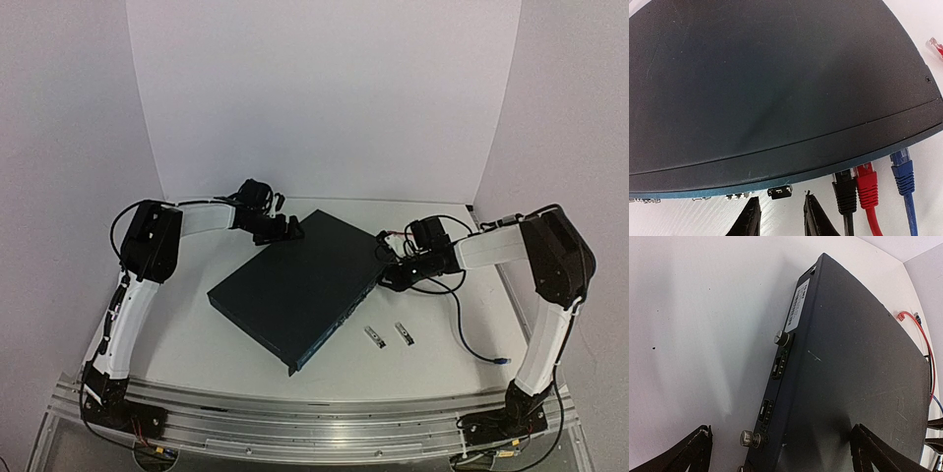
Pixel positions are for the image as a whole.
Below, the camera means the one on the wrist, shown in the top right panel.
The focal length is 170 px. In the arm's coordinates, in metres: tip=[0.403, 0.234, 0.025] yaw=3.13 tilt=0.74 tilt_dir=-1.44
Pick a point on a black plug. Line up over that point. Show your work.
Black plug: pixel (844, 189)
Spot straight below the gripper: (786, 195)
Gap right in the picture ≈ 0.038 m
Gap up in the picture ≈ 0.008 m
Picture right, in the arm's axes = (cos(yaw), sin(yaw)) = (cos(3.13), sin(3.13)) = (-1.000, 0.012)
Picture up, in the arm's axes = (-sin(yaw), cos(yaw)) = (-0.012, -1.000)
Move = gap right * picture right + gap up * picture up = 0.038 * (-1.000, 0.012) + 0.008 * (-0.012, -1.000) = (-0.038, -0.008) m
Target = tip + move = (0.403, 0.234) + (-0.038, -0.008) = (0.365, 0.226) m
Length of the move = sqrt((-0.038)^2 + (-0.008)^2) = 0.039 m
Already lined up (within 0.02 m)? 0.039 >= 0.02, so no
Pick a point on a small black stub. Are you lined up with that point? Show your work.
Small black stub: pixel (780, 191)
Spot straight below the gripper: (786, 195)
Gap right in the picture ≈ 0.000 m
Gap up in the picture ≈ 0.009 m
Picture right, in the arm's axes = (cos(yaw), sin(yaw)) = (cos(3.13), sin(3.13)) = (-1.000, 0.012)
Picture up, in the arm's axes = (-sin(yaw), cos(yaw)) = (-0.012, -1.000)
Move = gap right * picture right + gap up * picture up = 0.000 * (-1.000, 0.012) + 0.009 * (-0.012, -1.000) = (0.000, -0.009) m
Target = tip + move = (0.403, 0.234) + (0.000, -0.009) = (0.403, 0.225) m
Length of the move = sqrt(0.000^2 + (-0.009)^2) = 0.009 m
Lined up (within 0.02 m)? 0.009 < 0.02, so yes
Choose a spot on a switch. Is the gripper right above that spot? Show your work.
Switch: pixel (777, 88)
Spot straight below the gripper: (786, 195)
Gap right in the picture ≈ 0.000 m
Gap up in the picture ≈ 0.067 m
Picture right, in the arm's axes = (cos(yaw), sin(yaw)) = (cos(3.13), sin(3.13)) = (-1.000, 0.012)
Picture up, in the arm's axes = (-sin(yaw), cos(yaw)) = (-0.012, -1.000)
Move = gap right * picture right + gap up * picture up = 0.000 * (-1.000, 0.012) + 0.067 * (-0.012, -1.000) = (-0.001, -0.067) m
Target = tip + move = (0.403, 0.234) + (-0.001, -0.067) = (0.402, 0.167) m
Length of the move = sqrt((-0.001)^2 + (-0.067)^2) = 0.067 m
Lined up (within 0.02 m)? 0.067 >= 0.02, so no
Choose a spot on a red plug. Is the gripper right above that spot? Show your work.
Red plug: pixel (868, 183)
Spot straight below the gripper: (786, 195)
Gap right in the picture ≈ 0.053 m
Gap up in the picture ≈ 0.011 m
Picture right, in the arm's axes = (cos(yaw), sin(yaw)) = (cos(3.13), sin(3.13)) = (-1.000, 0.012)
Picture up, in the arm's axes = (-sin(yaw), cos(yaw)) = (-0.012, -1.000)
Move = gap right * picture right + gap up * picture up = 0.053 * (-1.000, 0.012) + 0.011 * (-0.012, -1.000) = (-0.053, -0.010) m
Target = tip + move = (0.403, 0.234) + (-0.053, -0.010) = (0.350, 0.224) m
Length of the move = sqrt((-0.053)^2 + (-0.010)^2) = 0.054 m
Lined up (within 0.02 m)? 0.054 >= 0.02, so no
